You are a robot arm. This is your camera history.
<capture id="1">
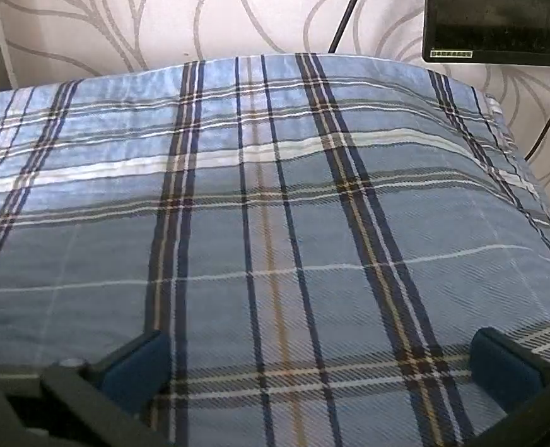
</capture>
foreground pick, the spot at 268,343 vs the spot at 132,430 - The spot at 132,430.
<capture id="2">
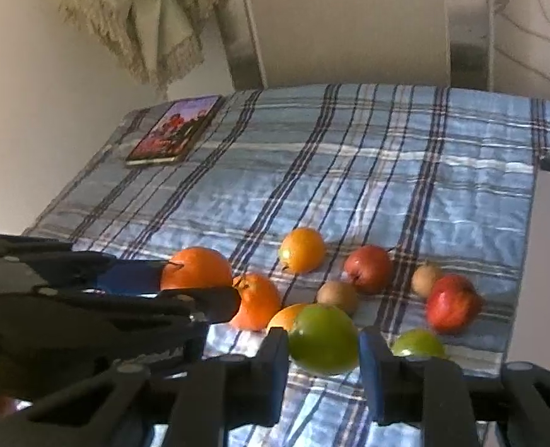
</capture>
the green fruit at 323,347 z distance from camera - 0.143 m.
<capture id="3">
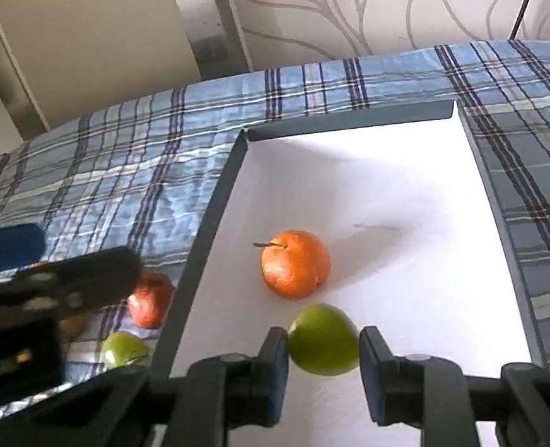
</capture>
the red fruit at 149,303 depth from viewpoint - 0.271 m.
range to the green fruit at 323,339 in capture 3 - 0.143 m.
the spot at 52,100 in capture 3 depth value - 0.645 m.
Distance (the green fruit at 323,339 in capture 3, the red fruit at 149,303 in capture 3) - 0.157 m.
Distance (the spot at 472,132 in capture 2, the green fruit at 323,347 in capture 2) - 0.374 m.
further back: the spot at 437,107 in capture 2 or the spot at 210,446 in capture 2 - The spot at 437,107 in capture 2.
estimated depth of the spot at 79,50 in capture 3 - 0.591 m.
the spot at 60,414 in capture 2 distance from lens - 0.072 m.
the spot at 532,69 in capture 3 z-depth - 0.398 m.
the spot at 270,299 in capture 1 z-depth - 0.171 m.
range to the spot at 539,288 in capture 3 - 0.229 m.
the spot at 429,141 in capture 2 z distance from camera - 0.446 m.
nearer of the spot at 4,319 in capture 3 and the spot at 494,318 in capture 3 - The spot at 4,319 in capture 3.
